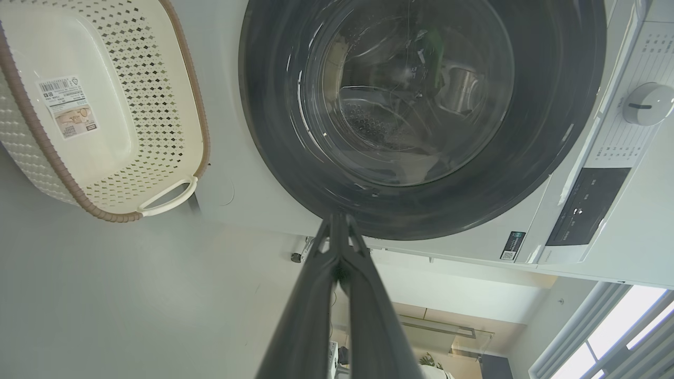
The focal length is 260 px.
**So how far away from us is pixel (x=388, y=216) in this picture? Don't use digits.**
forty-four centimetres

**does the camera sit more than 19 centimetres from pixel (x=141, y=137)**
yep

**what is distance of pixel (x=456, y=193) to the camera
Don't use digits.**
forty-one centimetres

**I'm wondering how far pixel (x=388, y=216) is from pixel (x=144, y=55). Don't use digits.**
forty-five centimetres

